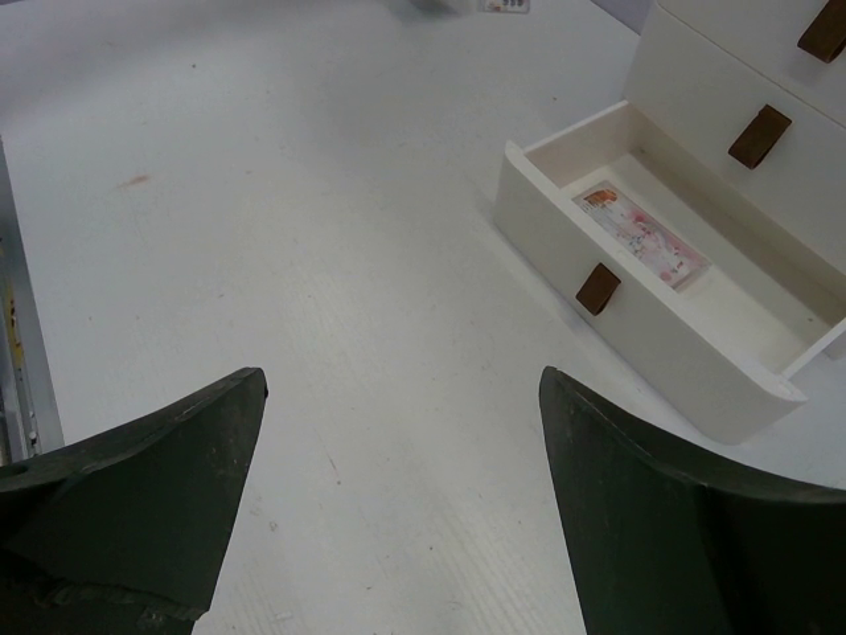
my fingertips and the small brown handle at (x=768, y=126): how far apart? 33.1 centimetres
